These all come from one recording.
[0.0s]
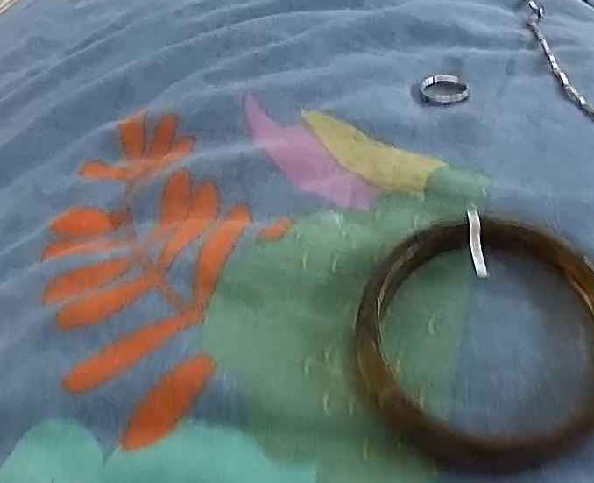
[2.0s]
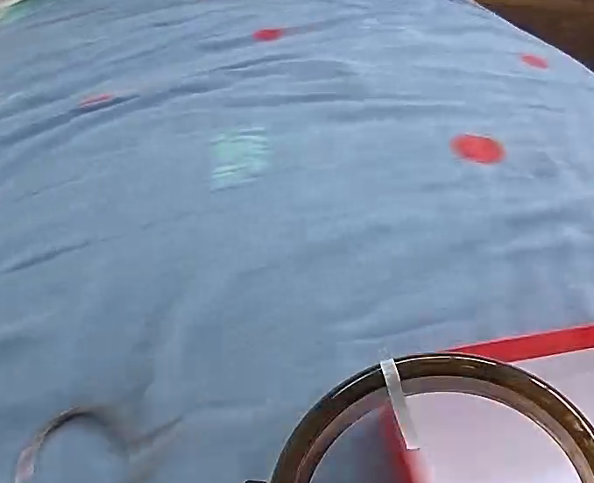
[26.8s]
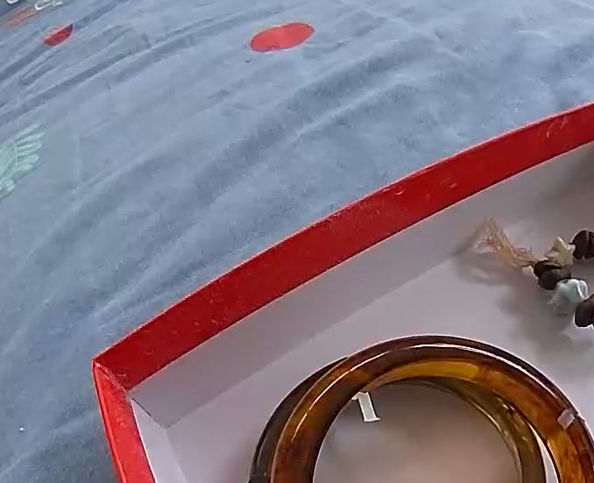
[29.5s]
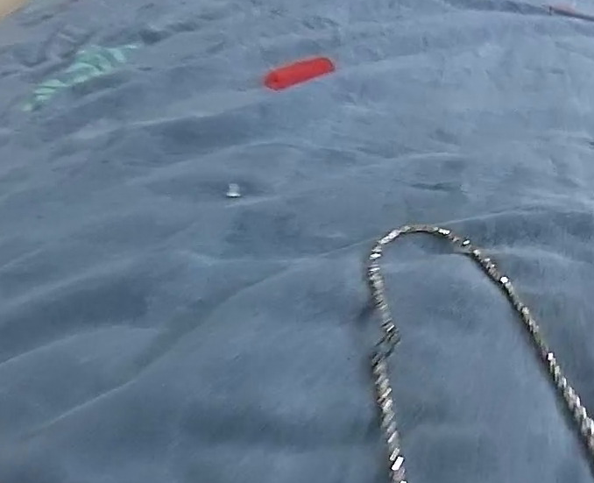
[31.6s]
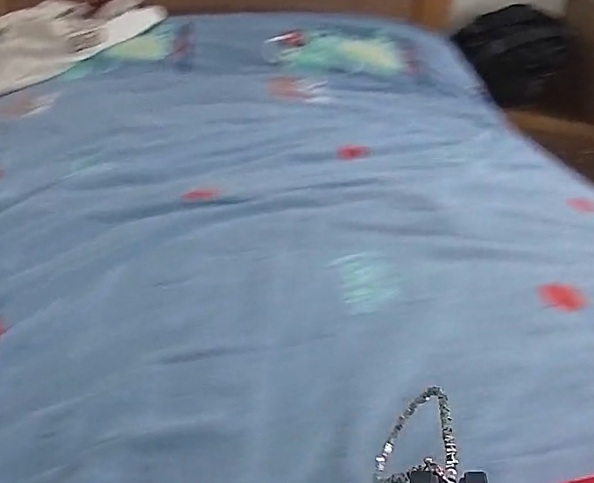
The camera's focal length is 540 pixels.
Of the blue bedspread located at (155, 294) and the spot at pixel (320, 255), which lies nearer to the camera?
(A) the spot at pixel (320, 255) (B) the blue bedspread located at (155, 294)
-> B
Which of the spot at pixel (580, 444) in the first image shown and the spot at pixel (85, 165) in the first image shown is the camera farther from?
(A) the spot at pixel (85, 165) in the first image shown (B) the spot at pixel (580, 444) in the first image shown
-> A
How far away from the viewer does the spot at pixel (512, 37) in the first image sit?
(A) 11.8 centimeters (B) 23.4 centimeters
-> B
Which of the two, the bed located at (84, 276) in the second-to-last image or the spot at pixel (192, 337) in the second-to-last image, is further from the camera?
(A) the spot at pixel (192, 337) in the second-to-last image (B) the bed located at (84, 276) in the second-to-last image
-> B
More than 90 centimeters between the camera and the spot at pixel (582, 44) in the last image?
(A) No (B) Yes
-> B
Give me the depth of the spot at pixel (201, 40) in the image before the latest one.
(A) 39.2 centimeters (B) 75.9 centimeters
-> A
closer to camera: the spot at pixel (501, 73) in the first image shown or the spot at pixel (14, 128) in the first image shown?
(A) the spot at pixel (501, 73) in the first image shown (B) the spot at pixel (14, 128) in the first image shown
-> A
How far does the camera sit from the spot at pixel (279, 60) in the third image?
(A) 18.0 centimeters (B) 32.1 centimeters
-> B
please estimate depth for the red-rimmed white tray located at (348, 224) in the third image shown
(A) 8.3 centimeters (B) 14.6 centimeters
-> B
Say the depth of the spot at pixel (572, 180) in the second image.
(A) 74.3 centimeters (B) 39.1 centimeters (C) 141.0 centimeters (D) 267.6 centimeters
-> B
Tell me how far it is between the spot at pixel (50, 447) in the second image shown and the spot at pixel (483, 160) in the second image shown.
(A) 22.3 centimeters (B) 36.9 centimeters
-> B
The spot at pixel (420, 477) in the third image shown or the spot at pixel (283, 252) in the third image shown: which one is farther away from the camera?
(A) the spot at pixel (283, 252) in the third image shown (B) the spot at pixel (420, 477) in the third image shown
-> A
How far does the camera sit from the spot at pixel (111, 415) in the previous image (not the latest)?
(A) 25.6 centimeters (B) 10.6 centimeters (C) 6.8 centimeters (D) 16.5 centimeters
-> D
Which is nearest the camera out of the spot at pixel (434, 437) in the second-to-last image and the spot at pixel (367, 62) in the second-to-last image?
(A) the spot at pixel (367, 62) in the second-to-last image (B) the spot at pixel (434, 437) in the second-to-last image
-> B
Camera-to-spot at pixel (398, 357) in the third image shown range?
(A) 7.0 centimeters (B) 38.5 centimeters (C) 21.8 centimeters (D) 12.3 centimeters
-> D
